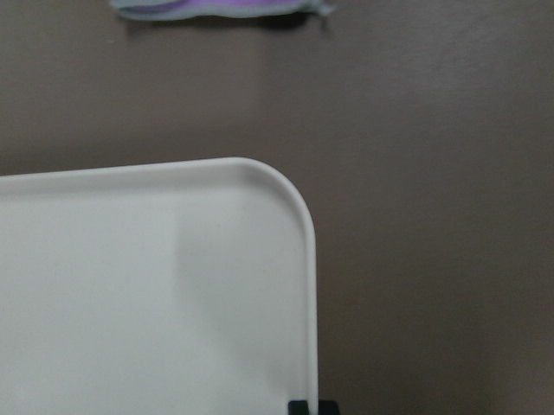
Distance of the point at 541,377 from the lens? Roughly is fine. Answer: around 17cm
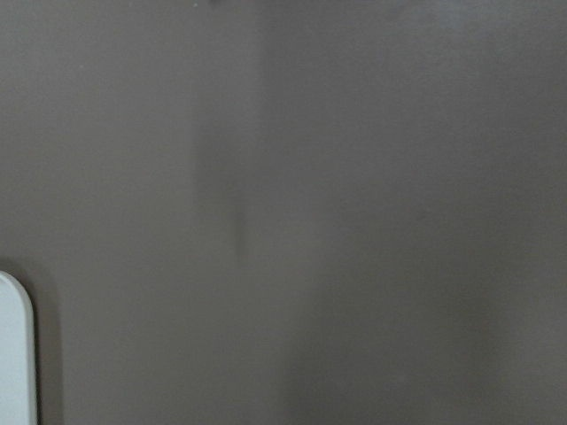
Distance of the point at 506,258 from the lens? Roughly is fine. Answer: around 22cm
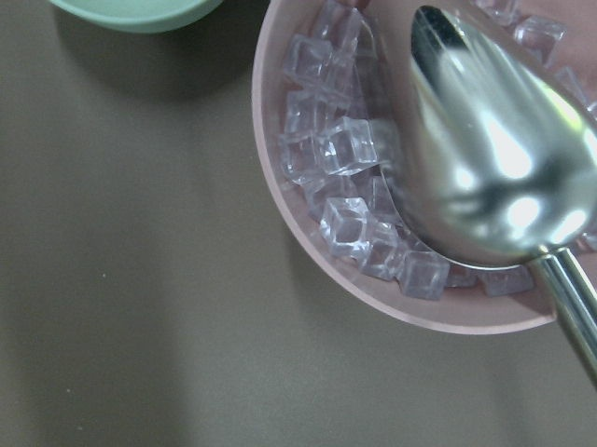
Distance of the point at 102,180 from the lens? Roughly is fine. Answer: around 27cm
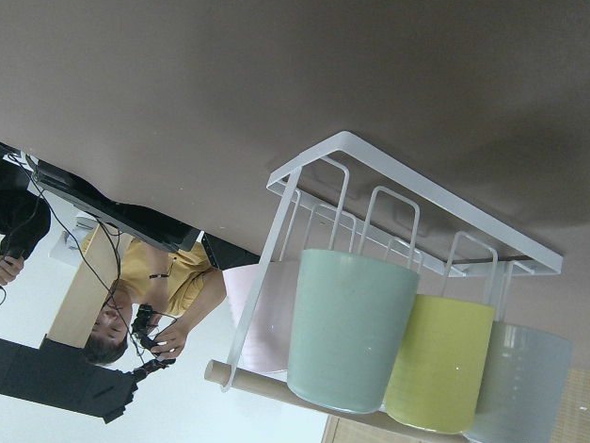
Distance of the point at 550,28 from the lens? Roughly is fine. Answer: around 13cm
